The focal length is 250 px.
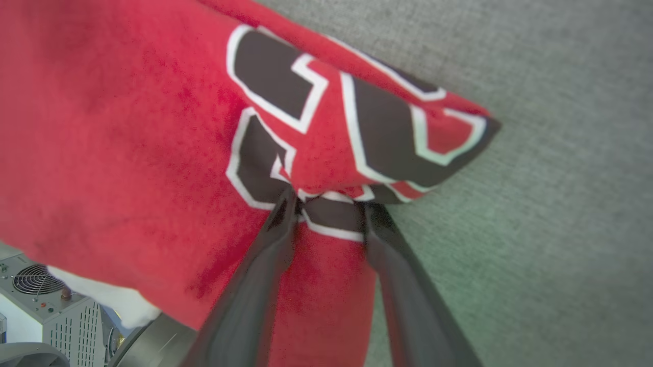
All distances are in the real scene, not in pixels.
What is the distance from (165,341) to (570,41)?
0.399 meters

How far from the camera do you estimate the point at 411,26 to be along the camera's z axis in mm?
78

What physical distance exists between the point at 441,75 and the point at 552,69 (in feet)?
0.105

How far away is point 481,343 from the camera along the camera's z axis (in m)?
0.097

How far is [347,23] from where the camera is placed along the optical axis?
0.083m

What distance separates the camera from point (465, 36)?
7.6cm

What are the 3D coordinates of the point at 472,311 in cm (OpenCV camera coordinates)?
(5.7, 5.1, 9.5)

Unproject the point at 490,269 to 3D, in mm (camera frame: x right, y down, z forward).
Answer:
(60, 32, 90)

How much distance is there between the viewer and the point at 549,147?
0.251ft

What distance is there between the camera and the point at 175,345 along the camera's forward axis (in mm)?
278

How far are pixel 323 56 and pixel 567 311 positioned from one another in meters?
0.126

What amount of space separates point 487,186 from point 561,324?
62mm

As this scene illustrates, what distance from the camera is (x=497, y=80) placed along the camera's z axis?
0.250 ft

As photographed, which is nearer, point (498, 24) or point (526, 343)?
point (498, 24)

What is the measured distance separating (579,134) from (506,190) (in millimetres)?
27

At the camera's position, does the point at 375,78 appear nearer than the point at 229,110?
Yes

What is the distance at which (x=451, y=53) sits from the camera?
7.7 cm

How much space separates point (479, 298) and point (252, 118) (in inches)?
4.42

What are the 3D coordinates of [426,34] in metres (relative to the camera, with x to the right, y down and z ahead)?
(0.032, -0.046, 0.078)

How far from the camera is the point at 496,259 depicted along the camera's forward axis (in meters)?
0.088

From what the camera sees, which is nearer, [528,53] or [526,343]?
[528,53]
